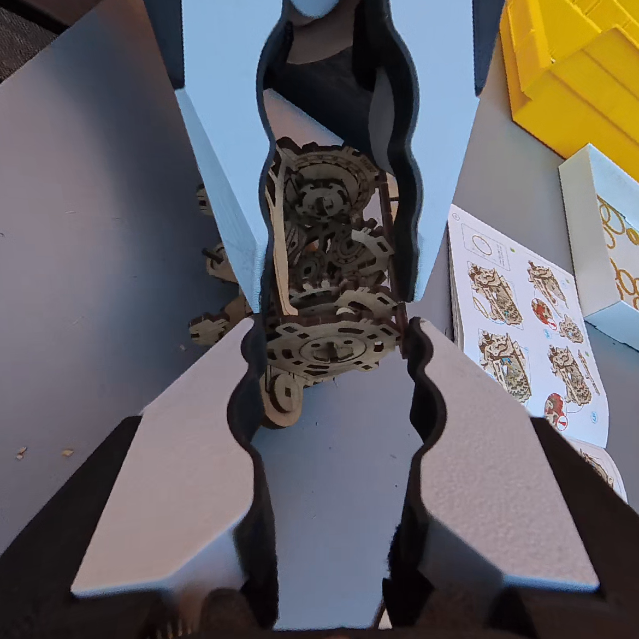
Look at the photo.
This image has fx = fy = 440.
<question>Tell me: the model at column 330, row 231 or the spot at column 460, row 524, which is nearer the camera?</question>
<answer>Closer: the spot at column 460, row 524</answer>
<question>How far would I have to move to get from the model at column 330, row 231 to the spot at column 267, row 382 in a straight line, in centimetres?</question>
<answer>They're about 6.2 centimetres apart.</answer>
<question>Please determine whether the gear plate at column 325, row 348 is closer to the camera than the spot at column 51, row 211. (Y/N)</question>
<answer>Y</answer>
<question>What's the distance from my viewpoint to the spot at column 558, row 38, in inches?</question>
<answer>About 21.2 inches.</answer>
